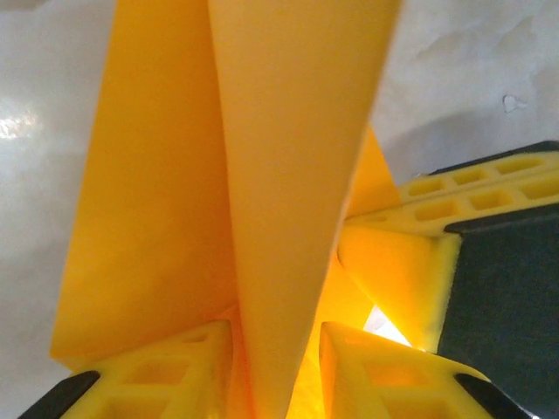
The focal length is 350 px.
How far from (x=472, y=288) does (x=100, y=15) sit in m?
0.100

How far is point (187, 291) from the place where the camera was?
0.099 meters

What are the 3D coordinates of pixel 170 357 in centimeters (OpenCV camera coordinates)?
(-2.1, 3.0, 7.1)

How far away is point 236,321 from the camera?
0.333ft

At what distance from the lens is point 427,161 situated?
0.128 m

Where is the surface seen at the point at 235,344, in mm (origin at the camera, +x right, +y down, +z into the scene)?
(-11, 36, 95)

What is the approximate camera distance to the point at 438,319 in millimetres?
79

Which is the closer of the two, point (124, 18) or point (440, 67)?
point (124, 18)

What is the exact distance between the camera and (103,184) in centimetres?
8.2

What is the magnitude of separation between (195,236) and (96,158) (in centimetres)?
3.2

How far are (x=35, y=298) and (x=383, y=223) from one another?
0.091 meters

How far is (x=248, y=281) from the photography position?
0.082 m

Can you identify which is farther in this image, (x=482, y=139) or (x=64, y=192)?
(x=482, y=139)

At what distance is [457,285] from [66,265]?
9.2cm

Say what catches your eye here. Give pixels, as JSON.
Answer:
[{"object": "paper", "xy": [288, 175]}]

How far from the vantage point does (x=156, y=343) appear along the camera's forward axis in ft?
0.250

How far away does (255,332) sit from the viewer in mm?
83

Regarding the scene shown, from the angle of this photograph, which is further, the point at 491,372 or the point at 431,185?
the point at 431,185
